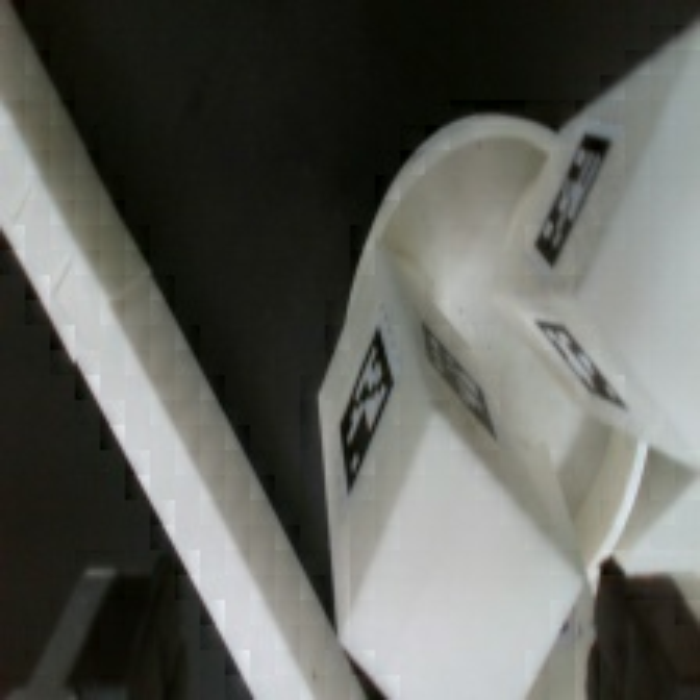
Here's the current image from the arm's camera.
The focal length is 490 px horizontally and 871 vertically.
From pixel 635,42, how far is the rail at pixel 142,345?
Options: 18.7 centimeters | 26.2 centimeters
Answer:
18.7 centimeters
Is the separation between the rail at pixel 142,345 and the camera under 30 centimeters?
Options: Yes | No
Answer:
Yes
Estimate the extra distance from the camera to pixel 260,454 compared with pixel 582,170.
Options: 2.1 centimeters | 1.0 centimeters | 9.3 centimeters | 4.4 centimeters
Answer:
9.3 centimeters
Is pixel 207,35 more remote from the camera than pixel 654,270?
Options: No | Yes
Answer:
Yes
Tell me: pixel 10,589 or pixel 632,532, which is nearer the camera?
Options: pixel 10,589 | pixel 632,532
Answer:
pixel 632,532
